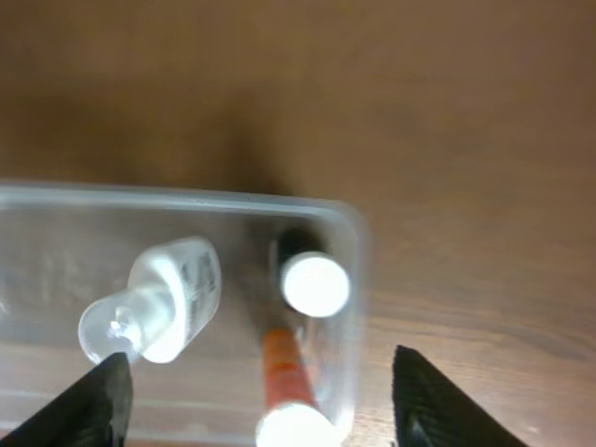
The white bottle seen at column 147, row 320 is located ten centimetres from the end effector's fingertips.
